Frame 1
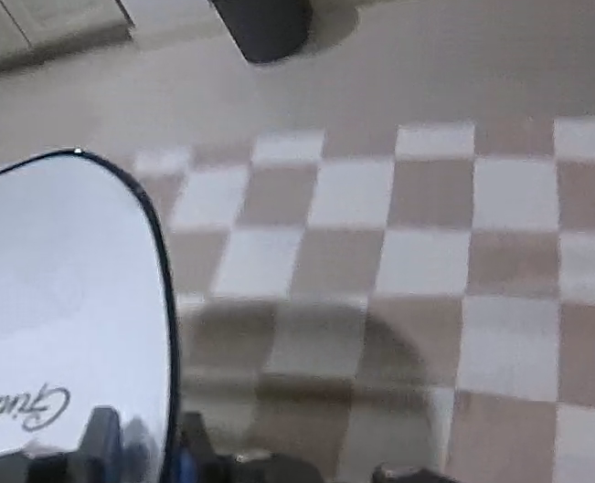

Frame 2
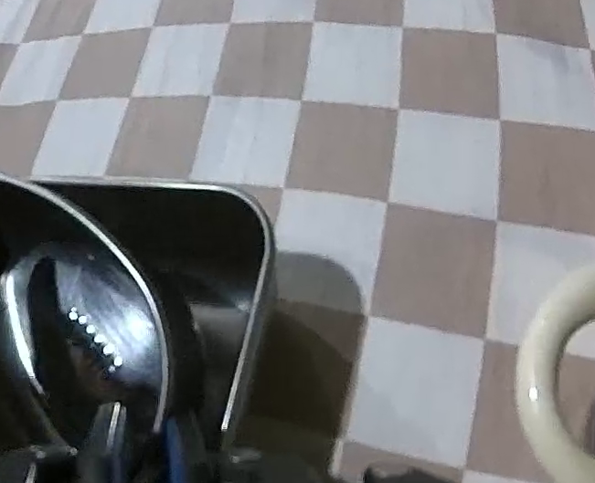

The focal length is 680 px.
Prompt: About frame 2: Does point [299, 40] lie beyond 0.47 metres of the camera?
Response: no

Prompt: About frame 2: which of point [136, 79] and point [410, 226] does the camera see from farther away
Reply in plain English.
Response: Point [136, 79] is the more distant one.

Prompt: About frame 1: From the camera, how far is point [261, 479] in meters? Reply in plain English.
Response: Roughly 0.09 metres from the viewpoint.

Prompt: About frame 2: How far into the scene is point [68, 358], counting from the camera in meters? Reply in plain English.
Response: Estimated at 0.20 metres.

